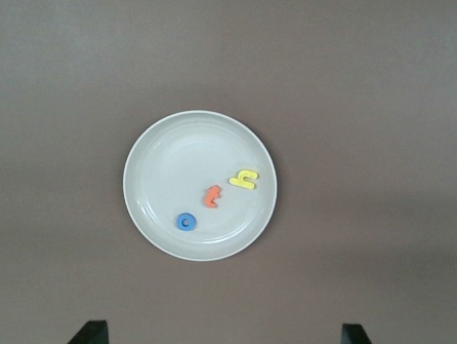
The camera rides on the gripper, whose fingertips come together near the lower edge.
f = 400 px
pointing at the plate at (201, 178): required horizontal and vertical move
Use centimetres. Reply in plain English. Centering the claw on the plate at (201, 178) means moving it 5.7 cm left and 2.9 cm up.
How far past the fingertips, in the pointing direction, is the plate at (201, 178)? Use centimetres. Reply in plain English. In the gripper's forward direction, the gap from the tips to the plate at (201, 178) measures 37.3 cm.
